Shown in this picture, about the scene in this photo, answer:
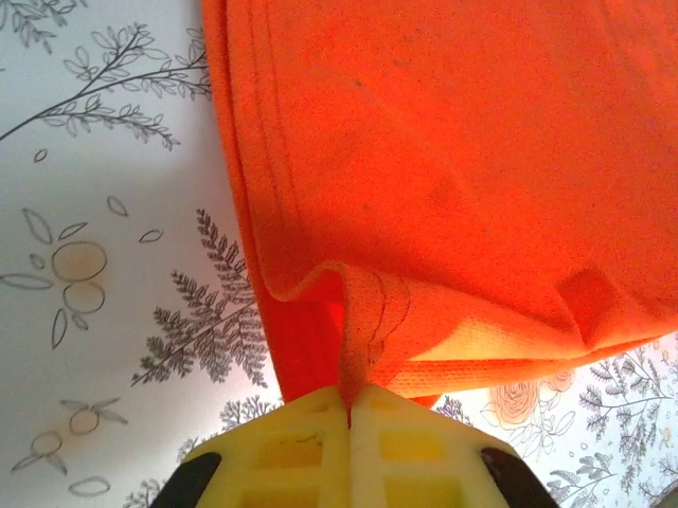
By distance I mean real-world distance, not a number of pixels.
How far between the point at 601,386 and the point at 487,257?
127mm

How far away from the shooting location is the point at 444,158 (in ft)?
0.633

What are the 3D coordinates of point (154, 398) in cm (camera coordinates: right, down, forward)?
(-5.5, 4.2, 12.0)

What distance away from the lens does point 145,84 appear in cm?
12.4

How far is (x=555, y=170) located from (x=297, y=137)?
0.168m

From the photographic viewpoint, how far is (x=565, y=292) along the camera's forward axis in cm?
23.3

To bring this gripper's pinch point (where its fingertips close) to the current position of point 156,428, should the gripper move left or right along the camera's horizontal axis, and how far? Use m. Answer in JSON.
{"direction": "left", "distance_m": 0.056}

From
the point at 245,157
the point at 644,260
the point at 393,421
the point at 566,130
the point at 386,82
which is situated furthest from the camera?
the point at 644,260

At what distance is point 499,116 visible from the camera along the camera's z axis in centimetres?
21.8

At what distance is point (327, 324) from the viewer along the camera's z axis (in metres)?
0.132

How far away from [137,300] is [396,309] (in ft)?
0.245

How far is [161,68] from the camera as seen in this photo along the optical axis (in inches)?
5.01

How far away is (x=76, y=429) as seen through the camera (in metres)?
0.109

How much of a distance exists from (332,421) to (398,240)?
0.108 meters

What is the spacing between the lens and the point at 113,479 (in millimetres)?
113

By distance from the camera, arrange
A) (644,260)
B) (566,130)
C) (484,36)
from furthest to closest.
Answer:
(644,260) → (566,130) → (484,36)

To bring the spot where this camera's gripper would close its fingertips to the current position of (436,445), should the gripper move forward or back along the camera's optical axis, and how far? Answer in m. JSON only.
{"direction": "back", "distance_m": 0.025}

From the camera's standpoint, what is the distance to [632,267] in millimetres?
270

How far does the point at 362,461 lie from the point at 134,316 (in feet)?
0.284

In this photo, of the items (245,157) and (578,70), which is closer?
(245,157)

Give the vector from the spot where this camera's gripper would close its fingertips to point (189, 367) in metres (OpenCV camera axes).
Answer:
(-0.049, 0.000, 0.032)

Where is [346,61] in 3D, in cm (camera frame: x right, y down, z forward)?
(0.2, -7.8, 16.6)

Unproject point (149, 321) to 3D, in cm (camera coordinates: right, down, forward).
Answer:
(-5.7, 2.0, 12.1)

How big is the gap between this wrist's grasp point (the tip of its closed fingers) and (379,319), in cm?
2.3

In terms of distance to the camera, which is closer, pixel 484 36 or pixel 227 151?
pixel 227 151

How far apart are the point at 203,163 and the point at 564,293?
204mm
